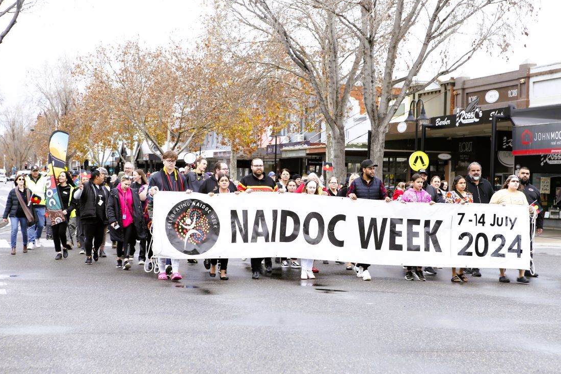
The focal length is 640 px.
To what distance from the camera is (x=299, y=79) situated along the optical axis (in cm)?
2818

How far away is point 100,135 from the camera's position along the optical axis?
51.7 meters

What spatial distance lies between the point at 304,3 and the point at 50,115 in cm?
4764

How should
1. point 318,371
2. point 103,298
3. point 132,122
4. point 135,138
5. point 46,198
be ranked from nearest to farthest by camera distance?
point 318,371 < point 103,298 < point 46,198 < point 132,122 < point 135,138

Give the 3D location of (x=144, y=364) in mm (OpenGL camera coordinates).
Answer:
(-1094, -1424, -5159)

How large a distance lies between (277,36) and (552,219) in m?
13.1

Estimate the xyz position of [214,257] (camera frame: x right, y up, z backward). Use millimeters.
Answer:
(-1045, -1112, -10115)

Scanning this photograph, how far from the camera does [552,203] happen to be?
24869 mm

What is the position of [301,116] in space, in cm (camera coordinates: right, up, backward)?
(119, 399, -3652)

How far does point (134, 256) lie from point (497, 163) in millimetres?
19448

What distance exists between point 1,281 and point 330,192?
20.8 ft

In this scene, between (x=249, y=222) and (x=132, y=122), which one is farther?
(x=132, y=122)

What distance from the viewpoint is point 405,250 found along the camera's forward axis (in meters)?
10.6

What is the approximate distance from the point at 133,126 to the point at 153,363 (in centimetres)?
4303

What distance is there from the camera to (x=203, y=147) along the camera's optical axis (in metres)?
59.7

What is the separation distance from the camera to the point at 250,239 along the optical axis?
10.3 m

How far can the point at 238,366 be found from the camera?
5.14 meters

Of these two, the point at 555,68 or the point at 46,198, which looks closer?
the point at 46,198

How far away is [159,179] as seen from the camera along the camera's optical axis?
10.3 metres

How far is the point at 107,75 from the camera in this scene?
41.3 metres

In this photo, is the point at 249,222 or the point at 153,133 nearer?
the point at 249,222

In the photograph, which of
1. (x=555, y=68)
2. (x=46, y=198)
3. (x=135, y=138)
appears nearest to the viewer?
(x=46, y=198)

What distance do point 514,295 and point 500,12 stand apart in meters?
12.2
